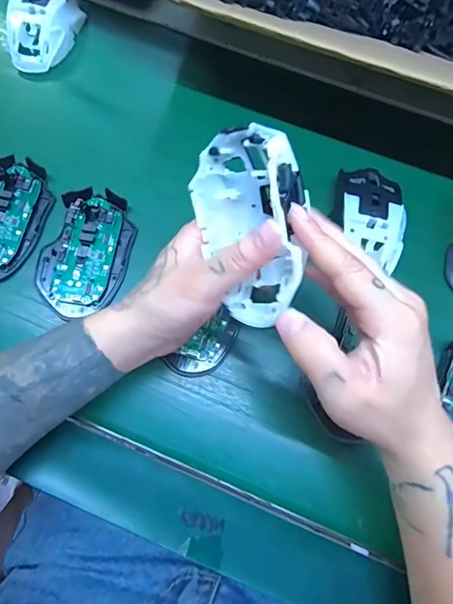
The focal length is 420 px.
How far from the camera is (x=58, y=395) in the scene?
0.274 m

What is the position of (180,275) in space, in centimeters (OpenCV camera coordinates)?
(-2.8, -1.6, 25.2)

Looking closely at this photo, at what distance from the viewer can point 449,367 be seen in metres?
0.356

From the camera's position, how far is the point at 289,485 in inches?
13.24

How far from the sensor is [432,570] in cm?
25.8

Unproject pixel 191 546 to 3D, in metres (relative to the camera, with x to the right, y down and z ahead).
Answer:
(-0.026, 0.176, 0.316)

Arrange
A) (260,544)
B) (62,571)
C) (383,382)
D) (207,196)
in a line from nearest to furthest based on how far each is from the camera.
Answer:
(383,382) → (207,196) → (260,544) → (62,571)

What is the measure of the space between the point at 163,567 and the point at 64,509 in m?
0.121

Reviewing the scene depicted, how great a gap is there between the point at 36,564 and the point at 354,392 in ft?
1.316

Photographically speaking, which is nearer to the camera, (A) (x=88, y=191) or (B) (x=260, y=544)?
(B) (x=260, y=544)

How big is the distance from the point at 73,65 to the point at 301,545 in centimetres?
49.5

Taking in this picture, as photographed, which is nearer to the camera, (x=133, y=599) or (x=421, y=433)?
(x=421, y=433)

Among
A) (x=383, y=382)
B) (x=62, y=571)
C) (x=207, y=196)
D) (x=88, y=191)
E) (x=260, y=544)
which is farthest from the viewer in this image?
(x=62, y=571)

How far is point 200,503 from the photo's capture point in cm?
32.5

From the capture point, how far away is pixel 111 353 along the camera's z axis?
272 millimetres

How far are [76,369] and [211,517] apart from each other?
0.153 meters

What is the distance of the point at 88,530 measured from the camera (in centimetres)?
44.3

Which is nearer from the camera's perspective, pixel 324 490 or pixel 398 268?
pixel 324 490

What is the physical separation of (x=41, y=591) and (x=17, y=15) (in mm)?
564

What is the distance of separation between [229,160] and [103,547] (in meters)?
0.399

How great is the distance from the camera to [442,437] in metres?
0.247

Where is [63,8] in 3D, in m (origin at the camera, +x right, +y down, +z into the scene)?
(-0.170, -0.306, 0.411)

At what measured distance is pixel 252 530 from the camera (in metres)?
0.321
